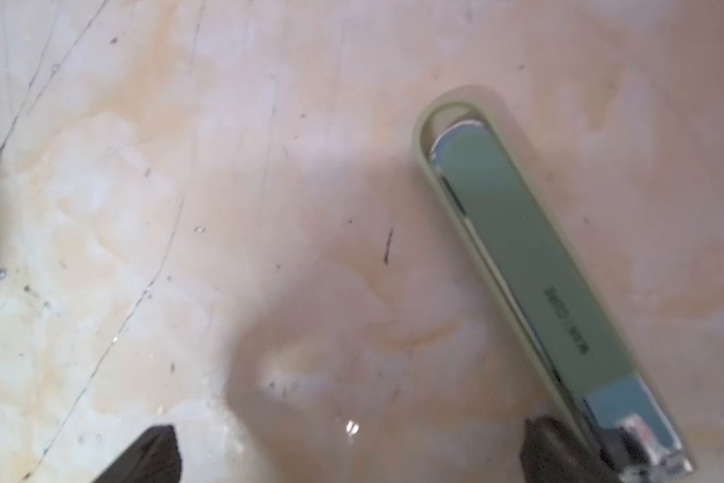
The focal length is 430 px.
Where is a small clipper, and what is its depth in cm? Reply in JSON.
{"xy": [570, 338], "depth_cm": 9.4}
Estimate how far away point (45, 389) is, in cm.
12.3
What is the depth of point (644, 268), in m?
0.095
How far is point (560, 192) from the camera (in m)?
0.098
